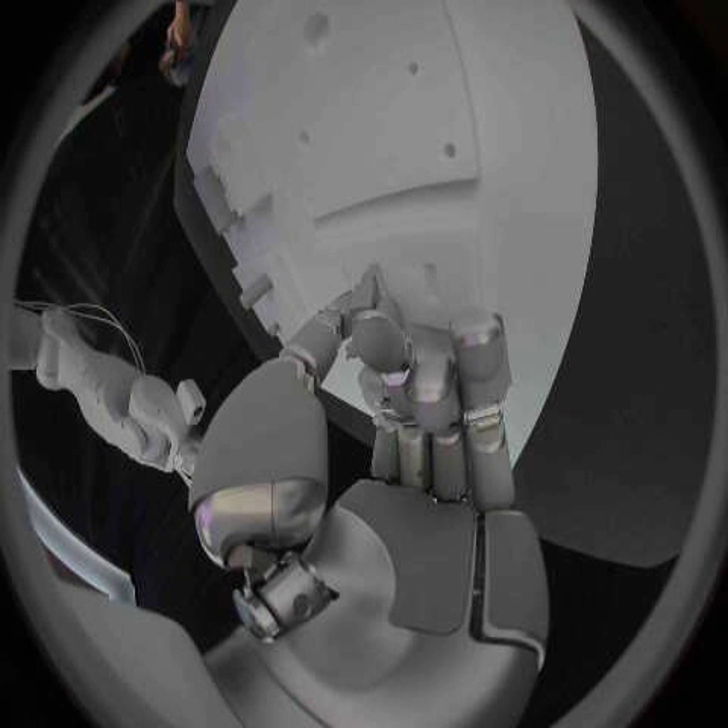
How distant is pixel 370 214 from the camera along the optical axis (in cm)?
10.8

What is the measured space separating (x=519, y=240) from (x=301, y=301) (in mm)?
196

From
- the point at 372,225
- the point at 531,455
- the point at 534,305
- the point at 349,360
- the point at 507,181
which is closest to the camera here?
the point at 507,181

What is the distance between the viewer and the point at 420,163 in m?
0.070

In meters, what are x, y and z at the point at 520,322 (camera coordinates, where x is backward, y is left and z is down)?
(-0.093, -0.084, -0.018)

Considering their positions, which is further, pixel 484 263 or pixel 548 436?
pixel 548 436

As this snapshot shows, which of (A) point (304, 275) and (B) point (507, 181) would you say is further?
(A) point (304, 275)

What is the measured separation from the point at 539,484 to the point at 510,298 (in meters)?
0.194

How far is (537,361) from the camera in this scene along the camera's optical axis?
0.099 meters

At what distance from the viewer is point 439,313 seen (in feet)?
0.369

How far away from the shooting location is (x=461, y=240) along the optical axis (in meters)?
0.081

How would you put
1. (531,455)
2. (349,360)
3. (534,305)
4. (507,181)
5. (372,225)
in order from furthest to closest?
(349,360), (531,455), (372,225), (534,305), (507,181)

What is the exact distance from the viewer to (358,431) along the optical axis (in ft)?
1.427

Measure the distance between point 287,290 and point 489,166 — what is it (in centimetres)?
19.4

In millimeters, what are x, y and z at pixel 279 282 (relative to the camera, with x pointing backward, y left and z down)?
(-199, 92, -68)

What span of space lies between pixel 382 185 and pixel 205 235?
17.39 inches

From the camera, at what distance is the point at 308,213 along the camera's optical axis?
0.133m

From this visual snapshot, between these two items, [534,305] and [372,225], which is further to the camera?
[372,225]

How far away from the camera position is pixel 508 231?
0.237 feet

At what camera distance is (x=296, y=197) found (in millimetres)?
129

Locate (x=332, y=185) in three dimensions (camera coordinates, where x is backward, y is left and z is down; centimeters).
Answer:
(-10.0, 2.0, -8.1)

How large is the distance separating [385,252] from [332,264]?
0.056 meters

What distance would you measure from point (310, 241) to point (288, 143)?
0.063 m
